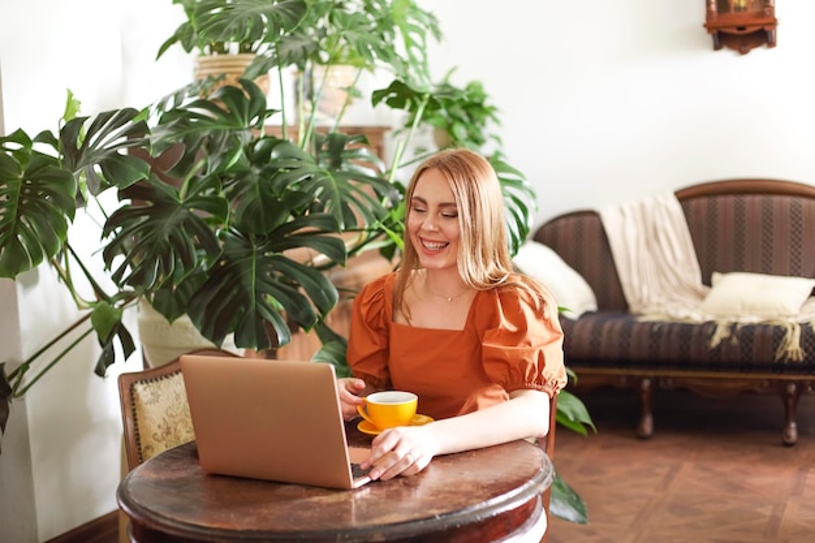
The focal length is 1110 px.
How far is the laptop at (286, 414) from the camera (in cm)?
167.2
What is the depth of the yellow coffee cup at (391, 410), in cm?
194.1
